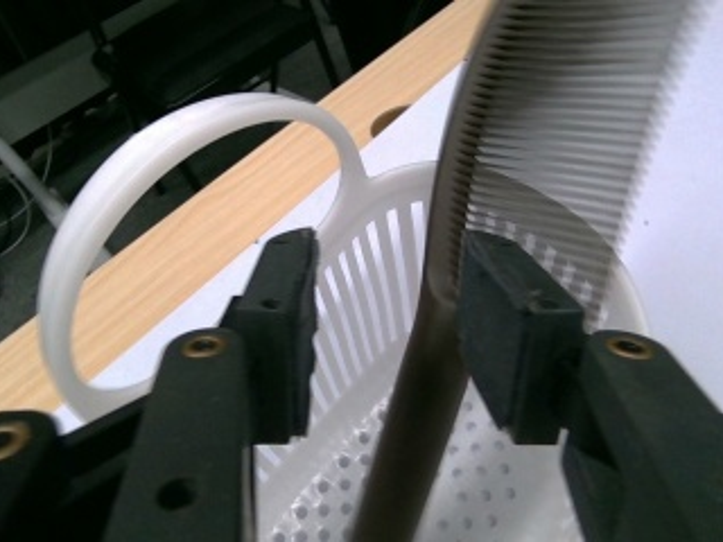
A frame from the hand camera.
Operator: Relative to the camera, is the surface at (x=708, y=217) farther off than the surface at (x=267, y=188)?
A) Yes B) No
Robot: B
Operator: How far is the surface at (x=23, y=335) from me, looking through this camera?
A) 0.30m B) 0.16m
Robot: A
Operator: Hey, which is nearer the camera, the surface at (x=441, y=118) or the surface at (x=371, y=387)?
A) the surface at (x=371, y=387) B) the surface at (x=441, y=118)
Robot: A
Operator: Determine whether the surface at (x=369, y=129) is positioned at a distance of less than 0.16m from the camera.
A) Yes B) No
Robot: B
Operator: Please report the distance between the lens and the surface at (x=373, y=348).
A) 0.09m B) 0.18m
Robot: B
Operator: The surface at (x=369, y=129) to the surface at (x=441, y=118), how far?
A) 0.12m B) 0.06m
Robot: B
